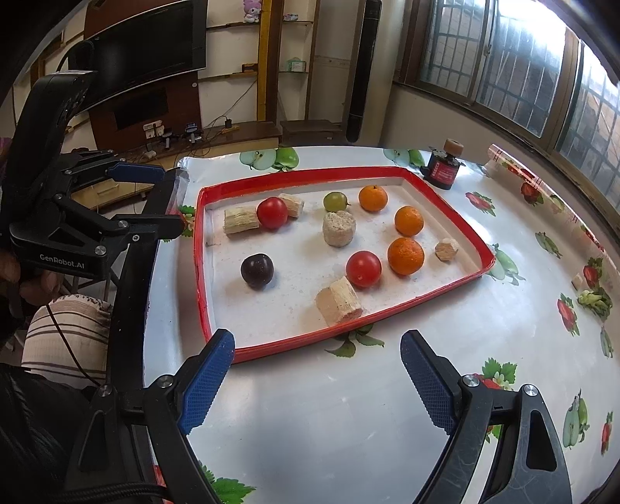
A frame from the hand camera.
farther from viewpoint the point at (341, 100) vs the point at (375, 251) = the point at (341, 100)
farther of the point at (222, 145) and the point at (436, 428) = the point at (222, 145)
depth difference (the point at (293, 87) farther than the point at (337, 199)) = 1331 mm
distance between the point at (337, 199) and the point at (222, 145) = 1613 mm
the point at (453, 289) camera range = 223 mm
